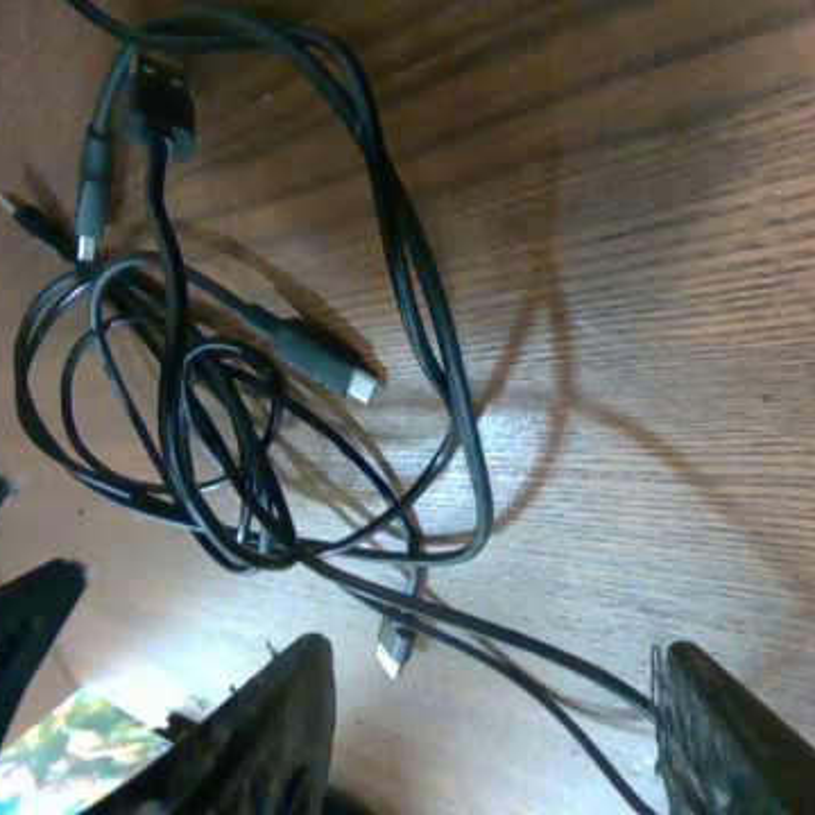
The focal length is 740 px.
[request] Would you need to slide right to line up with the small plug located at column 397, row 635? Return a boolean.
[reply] false
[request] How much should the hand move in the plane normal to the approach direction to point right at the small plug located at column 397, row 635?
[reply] left 38 millimeters; down 112 millimeters
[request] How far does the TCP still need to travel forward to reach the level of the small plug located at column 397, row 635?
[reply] 132 millimeters
